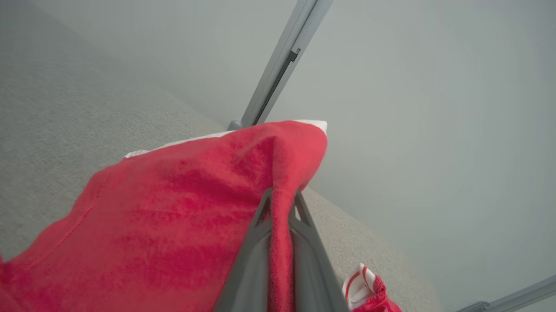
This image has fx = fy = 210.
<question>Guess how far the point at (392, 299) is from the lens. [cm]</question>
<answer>In camera coordinates, the point at (392, 299) has a depth of 26.5 centimetres.</answer>
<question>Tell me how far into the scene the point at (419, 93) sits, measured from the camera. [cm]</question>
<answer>Measured from the camera, the point at (419, 93) is 50.8 centimetres away.</answer>
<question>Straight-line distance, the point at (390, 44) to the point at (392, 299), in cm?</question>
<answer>The point at (392, 299) lies at a distance from the point at (390, 44) of about 51.7 centimetres.</answer>
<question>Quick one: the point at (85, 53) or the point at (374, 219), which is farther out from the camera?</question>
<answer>When the point at (374, 219) and the point at (85, 53) are compared by camera distance, the farther is the point at (374, 219).</answer>
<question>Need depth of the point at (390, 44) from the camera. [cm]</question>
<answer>The point at (390, 44) is at a depth of 48.2 centimetres.</answer>
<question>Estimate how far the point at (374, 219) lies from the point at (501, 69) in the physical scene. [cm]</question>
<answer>The Euclidean distance from the point at (501, 69) to the point at (374, 219) measures 48.8 centimetres.</answer>
